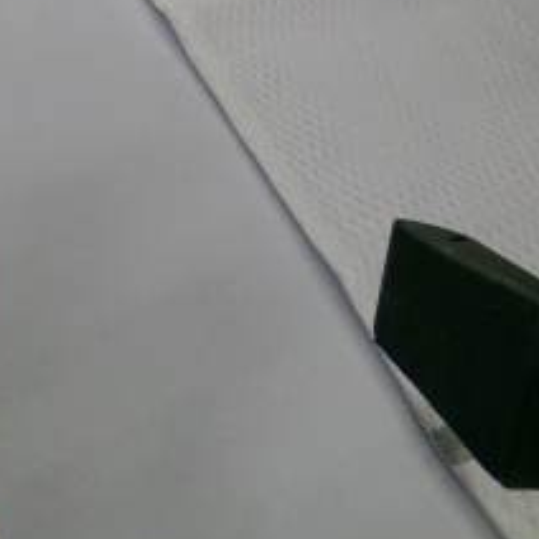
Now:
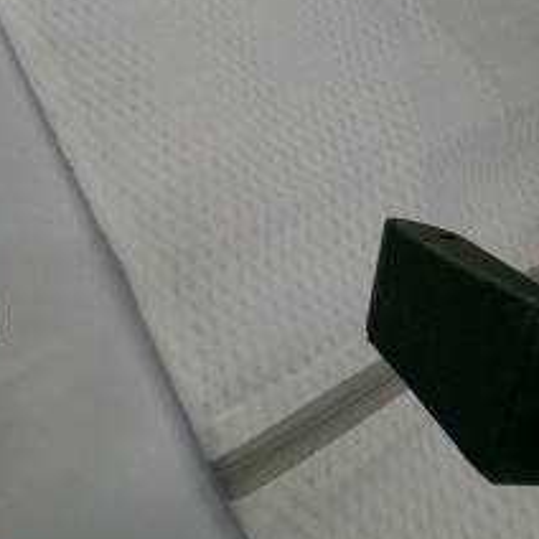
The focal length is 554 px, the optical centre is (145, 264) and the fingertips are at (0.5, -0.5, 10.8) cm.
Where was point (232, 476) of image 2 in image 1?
[450, 445]
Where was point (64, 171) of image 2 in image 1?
[278, 205]
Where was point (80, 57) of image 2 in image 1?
[277, 119]
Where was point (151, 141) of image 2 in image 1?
[342, 179]
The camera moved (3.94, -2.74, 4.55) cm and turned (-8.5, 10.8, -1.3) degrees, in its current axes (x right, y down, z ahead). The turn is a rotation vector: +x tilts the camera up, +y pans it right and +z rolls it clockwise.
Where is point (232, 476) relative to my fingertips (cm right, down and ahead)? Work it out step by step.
Match in image 1: (450, 445)
Lens distortion: small
With the camera's turn undone = (450, 445) rotated by (8.5, -10.8, 1.3) degrees = (315, 352)
Parallax in y = 352 - 476 = -124 px
Pixels from centre = 352 - 264 = 88 px
Depth = (focal length * move down - pixels from centre * move ahead) / parallax = (554 * (-2.74) - 88 * 4.55) / (-124) = (-1517.96 - 400.4) / (-124) = -1918.36 / (-124) = 15.5 cm
Right of the camera = (x - centre x) * depth / focal length = (232 - 145) * 15.5 / 554 = 2.4 cm
Down from the camera = (y - centre y) * depth / focal length = (476 - 264) * 15.5 / 554 = 5.9 cm
From the fingertips = (right, down, depth) - fingertips = (2.4, 5.9, 15.5) - (0.5, -0.5, 10.8) = (1.9, 6.4, 4.7) cm
Would the fingertips close on that exact spot? no
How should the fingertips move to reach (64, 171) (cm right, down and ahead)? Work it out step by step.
Match in image 1: (278, 205)
Lens distortion: small
With the camera's turn undone = (278, 205) rotated by (8.5, -10.8, 1.3) degrees = (175, 124)
Parallax in x = 175 - 64 = 111 px
Pixels from centre = 175 - 145 = 30 px
Depth = (focal length * move right - pixels from centre * move ahead) / parallax = (554 * 3.94 - 30 * 4.55) / 111 = (2182.76 - 136.5) / 111 = 2046.26 / 111 = 18.4 cm
Right of the camera = (x - centre x) * depth / focal length = (64 - 145) * 18.4 / 554 = -2.7 cm
Down from the camera = (y - centre y) * depth / focal length = (171 - 264) * 18.4 / 554 = -3.1 cm
From the fingertips = (right, down, depth) - fingertips = (-2.7, -3.1, 18.4) - (0.5, -0.5, 10.8) = (-3.2, -2.6, 7.6) cm
Would the fingertips close on that exact spot? no
